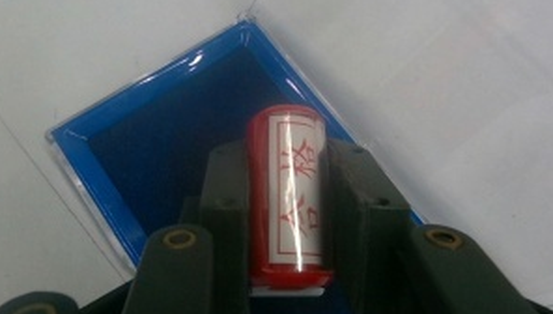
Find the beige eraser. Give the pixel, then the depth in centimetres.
no beige eraser visible
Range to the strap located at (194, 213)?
not in frame
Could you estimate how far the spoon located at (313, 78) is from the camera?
not in the image
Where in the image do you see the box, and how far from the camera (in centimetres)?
(135, 129), 13.4 centimeters
